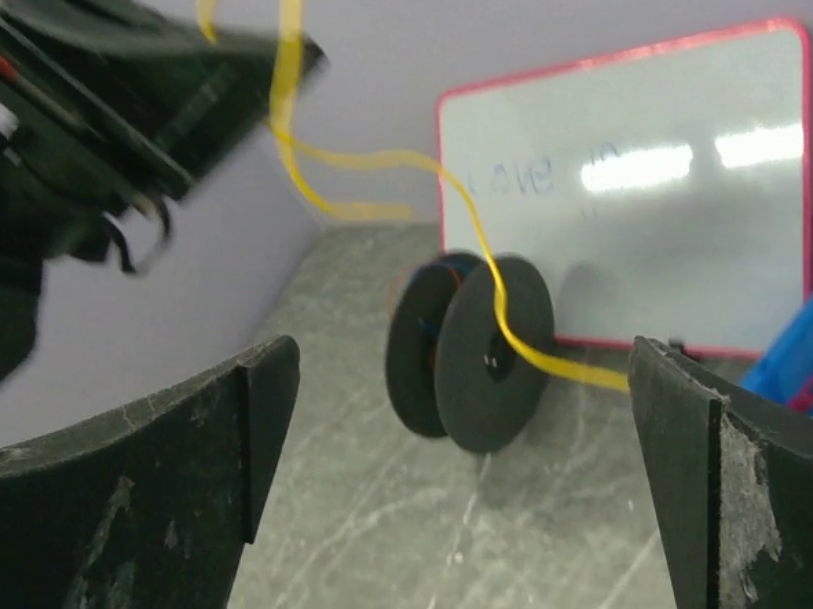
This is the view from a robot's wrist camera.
fingertip advance needed to reach the spool at (432, 286) (metres)	0.286
the spool at (432, 286) side relative to gripper (left/right)	left
